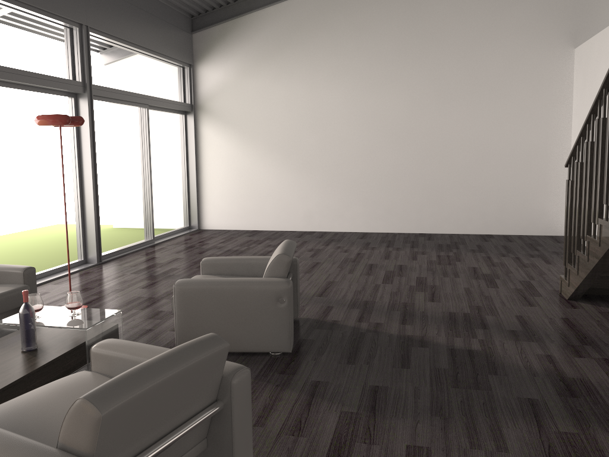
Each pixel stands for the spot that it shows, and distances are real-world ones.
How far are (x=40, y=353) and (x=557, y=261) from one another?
19.6ft

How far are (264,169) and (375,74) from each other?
260cm

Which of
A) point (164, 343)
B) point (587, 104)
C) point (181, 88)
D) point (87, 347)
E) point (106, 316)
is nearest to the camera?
point (87, 347)

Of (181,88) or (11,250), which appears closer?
(11,250)

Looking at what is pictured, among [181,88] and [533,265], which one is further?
[181,88]

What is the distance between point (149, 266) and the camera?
22.2ft

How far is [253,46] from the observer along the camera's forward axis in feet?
31.2

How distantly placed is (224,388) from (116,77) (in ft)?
30.4

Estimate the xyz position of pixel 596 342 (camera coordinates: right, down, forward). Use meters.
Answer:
(2.16, 0.99, 3.89)

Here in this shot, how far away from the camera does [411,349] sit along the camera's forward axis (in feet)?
12.5

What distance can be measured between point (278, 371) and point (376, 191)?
20.2ft

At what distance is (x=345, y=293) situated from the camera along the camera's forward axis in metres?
5.36

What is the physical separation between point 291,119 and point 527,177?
4.15 meters

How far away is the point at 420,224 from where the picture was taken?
30.1ft

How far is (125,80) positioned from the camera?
10.1 meters

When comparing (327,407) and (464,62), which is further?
(464,62)

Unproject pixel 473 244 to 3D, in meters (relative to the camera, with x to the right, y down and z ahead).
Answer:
(2.56, 0.56, 7.99)

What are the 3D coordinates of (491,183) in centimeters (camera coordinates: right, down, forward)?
(314, -41, 886)

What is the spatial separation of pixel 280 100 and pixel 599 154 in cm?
624

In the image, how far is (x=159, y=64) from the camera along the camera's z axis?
9946mm

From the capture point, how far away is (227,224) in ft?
32.8

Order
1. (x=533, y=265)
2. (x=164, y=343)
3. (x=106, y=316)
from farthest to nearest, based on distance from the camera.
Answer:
(x=533, y=265), (x=164, y=343), (x=106, y=316)

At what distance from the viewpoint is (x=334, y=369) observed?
3.47 meters
